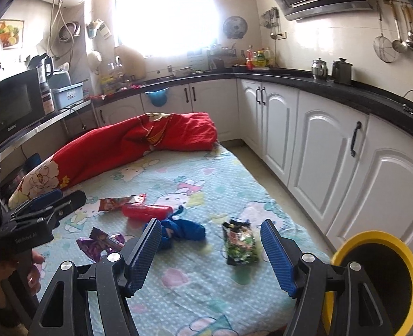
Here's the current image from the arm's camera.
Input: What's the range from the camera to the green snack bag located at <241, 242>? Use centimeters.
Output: 22.7
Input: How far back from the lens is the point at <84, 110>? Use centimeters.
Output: 120.1
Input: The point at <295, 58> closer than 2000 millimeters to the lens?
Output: yes
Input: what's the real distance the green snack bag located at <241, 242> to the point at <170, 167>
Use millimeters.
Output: 278
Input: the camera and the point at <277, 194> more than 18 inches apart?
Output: yes
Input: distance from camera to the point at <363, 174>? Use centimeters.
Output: 42.6
